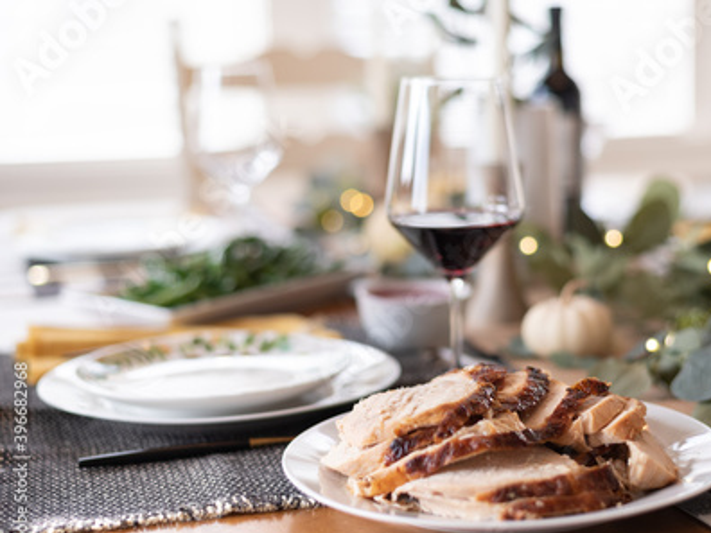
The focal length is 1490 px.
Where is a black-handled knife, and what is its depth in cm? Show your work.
Position in the image: (175, 451)
Endpoints: (78, 462), (291, 438)
Apparent span = sqrt((291 - 78)^2 + (462 - 438)^2) = 214 px
True span ≈ 15.3 cm
Depth = focal length * true span / apparent span = 1490 * 15.3 / 214 = 106.5 cm
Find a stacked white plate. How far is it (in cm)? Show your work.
Position in the image: (218, 377)
Endpoints: (38, 388), (397, 366)
Apparent span = sqrt((397 - 38)^2 + (388 - 366)^2) = 360 px
True span ≈ 28.4 cm
Depth = focal length * true span / apparent span = 1490 * 28.4 / 360 = 117.5 cm
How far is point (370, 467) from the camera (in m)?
0.94
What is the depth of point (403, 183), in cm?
116.2
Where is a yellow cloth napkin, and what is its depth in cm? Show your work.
Position in the image: (88, 340)
Endpoints: (17, 350), (336, 332)
Apparent span = sqrt((336 - 17)^2 + (350 - 332)^2) = 320 px
True span ≈ 28.2 cm
Depth = focal length * true span / apparent span = 1490 * 28.2 / 320 = 131.3 cm
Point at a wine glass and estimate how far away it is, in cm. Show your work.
Position in the image: (455, 178)
Endpoints: (451, 81), (458, 365)
Apparent span = sqrt((458 - 451)^2 + (365 - 81)^2) = 284 px
True span ≈ 22.4 cm
Depth = focal length * true span / apparent span = 1490 * 22.4 / 284 = 117.5 cm
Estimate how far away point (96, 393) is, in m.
1.13
